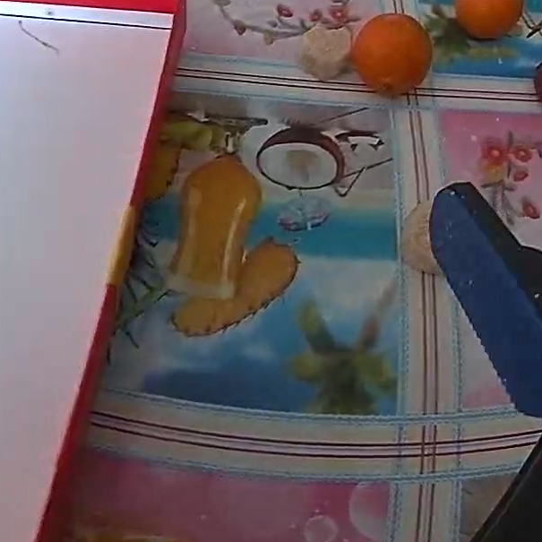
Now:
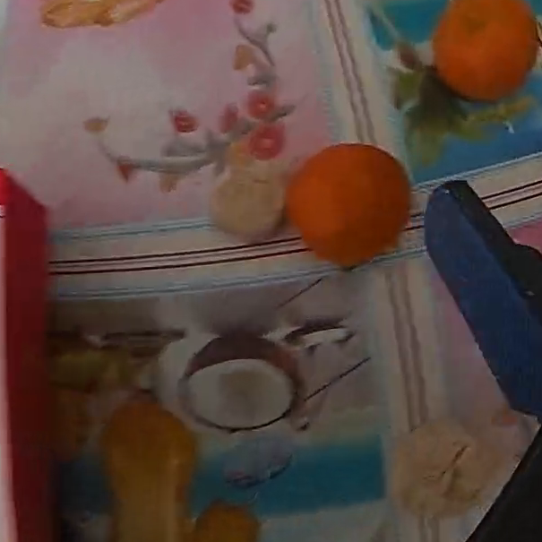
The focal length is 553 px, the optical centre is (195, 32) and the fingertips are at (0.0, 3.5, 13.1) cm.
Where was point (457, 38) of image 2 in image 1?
out of view
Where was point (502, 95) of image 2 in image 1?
[495, 36]
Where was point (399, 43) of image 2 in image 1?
[432, 3]
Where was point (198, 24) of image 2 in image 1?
out of view
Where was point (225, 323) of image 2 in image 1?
[295, 121]
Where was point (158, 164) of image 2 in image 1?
[263, 29]
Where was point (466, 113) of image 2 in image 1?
[471, 46]
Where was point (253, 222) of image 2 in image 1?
[327, 56]
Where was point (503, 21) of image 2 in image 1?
out of view
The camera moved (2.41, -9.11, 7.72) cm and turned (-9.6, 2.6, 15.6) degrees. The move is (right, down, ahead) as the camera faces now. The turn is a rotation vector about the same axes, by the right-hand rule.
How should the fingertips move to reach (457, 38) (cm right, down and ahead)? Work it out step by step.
Same point in image 1: out of view, so can't triangulate
Depth by eye ≈ 14.8 cm
Right of the camera ≈ 7.6 cm
Down from the camera ≈ 0.2 cm
From the fingertips = (right, down, depth) - fingertips = (7.6, 0.2, 14.8) - (0.0, 3.5, 13.1) = (7.6, -3.3, 1.7) cm
Would the fingertips close on that exact spot? no
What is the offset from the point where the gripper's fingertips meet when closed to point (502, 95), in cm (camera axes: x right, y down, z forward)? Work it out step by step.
Same point in image 1: (495, 36)
Lens distortion: too large to triangulate
Depth by eye ≈ 14.7 cm
Right of the camera ≈ 9.2 cm
Down from the camera ≈ 1.9 cm
From the fingertips = (right, down, depth) - fingertips = (9.2, 1.9, 14.7) - (0.0, 3.5, 13.1) = (9.2, -1.6, 1.6) cm
Would the fingertips close on that exact spot? no
